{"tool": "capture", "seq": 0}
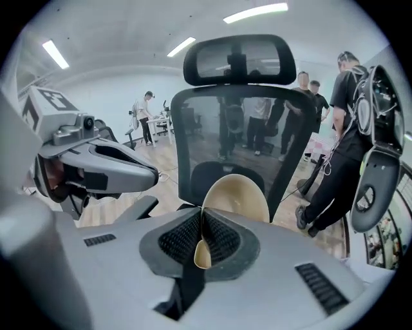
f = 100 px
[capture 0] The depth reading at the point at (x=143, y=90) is 316 cm.
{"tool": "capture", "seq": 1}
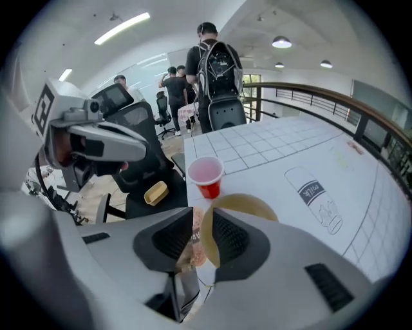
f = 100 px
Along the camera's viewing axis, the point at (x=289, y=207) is 17 cm out.
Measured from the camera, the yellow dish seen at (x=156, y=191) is 64 cm away.
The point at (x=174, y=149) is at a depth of 220 cm.
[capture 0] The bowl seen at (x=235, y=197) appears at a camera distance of 14 cm.
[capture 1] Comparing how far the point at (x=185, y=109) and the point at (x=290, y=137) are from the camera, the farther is the point at (x=185, y=109).
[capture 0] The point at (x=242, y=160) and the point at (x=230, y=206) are 24 cm apart.
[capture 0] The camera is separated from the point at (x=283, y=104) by 23 cm.
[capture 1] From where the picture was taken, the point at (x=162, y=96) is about 226 cm away.
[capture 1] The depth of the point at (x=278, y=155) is 29 cm.
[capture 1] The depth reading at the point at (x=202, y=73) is 64 cm.
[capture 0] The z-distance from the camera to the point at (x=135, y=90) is 297 cm.
